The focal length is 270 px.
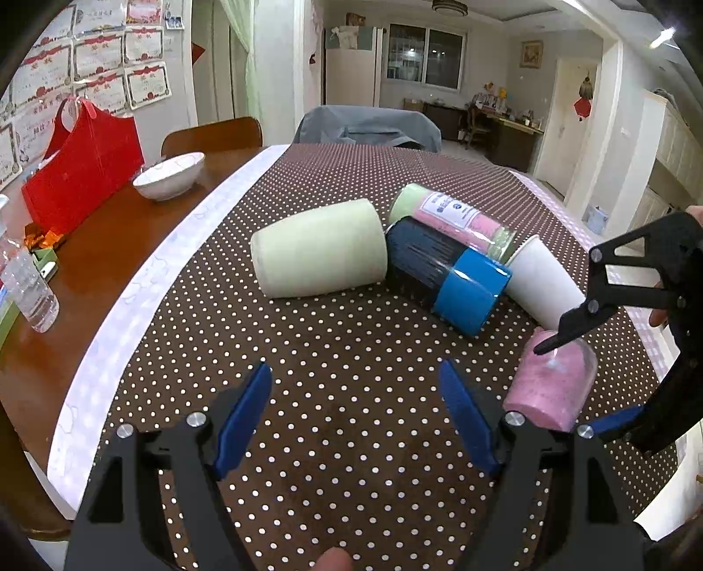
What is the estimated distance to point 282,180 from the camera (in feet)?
1.472

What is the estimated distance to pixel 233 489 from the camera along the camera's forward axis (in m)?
0.126

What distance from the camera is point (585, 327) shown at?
11.2 cm

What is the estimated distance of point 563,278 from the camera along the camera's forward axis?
0.199m

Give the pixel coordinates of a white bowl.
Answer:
(168, 175)

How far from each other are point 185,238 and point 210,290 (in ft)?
0.417

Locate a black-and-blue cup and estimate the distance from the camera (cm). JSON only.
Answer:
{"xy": [448, 276], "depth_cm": 19.5}

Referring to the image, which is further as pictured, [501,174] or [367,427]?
[501,174]

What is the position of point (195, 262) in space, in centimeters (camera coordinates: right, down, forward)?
(-18.5, -3.7, 27.8)

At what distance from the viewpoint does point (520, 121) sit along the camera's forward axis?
112.22 inches

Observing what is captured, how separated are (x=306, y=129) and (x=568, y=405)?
0.981 meters

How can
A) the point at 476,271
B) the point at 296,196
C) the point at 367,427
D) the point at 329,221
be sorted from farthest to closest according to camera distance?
1. the point at 296,196
2. the point at 329,221
3. the point at 476,271
4. the point at 367,427

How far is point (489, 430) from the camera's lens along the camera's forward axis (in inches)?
2.63

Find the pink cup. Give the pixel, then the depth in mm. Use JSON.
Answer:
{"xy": [549, 386], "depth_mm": 126}

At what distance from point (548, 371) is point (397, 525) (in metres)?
0.131

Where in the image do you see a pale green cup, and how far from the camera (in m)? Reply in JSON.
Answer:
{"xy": [320, 250], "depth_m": 0.206}

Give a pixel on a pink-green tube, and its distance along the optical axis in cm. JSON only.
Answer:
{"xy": [456, 220], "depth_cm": 24.5}

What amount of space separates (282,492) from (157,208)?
50.3 cm

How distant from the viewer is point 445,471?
0.456ft

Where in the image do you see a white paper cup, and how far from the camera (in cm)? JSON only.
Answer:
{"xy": [544, 285], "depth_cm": 20.3}

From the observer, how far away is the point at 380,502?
0.126 m

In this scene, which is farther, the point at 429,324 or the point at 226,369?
the point at 429,324

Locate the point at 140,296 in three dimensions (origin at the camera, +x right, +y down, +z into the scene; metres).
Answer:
(-0.237, 0.002, 0.234)
